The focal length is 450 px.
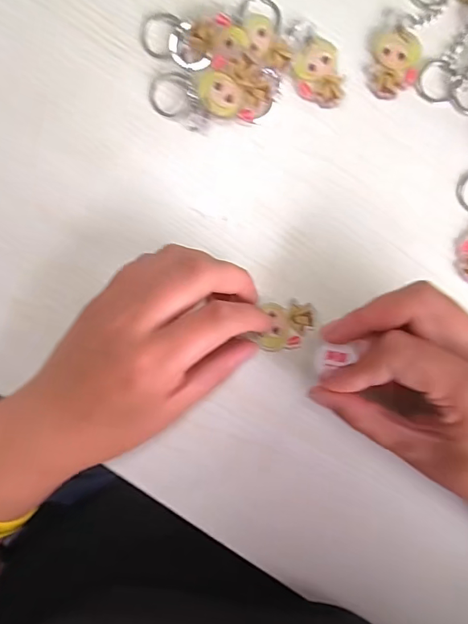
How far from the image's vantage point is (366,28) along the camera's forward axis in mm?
264

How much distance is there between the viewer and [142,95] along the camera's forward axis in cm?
26.2

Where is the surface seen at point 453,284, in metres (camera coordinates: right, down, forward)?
(0.127, -0.016, 0.259)

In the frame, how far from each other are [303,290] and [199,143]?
0.348ft

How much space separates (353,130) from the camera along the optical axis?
265mm

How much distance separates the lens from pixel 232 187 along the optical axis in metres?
0.264

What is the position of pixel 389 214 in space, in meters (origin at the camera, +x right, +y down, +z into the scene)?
(0.093, -0.058, 0.267)

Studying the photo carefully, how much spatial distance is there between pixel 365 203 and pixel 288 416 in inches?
5.29

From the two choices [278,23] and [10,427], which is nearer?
[10,427]

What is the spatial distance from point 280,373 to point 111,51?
8.42 inches

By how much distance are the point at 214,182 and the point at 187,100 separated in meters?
0.050

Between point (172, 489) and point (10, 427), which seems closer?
point (10, 427)

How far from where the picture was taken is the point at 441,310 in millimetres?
205

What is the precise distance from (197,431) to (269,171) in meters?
0.160

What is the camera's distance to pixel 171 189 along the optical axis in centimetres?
26.2

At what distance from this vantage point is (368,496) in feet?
0.820

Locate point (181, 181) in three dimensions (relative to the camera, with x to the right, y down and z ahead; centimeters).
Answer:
(-3.0, -7.6, 26.2)

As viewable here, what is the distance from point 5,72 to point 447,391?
0.965 ft

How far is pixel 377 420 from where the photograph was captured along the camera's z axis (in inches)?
8.73

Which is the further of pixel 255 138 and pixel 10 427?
pixel 255 138

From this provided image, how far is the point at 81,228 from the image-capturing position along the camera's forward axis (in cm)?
26.1
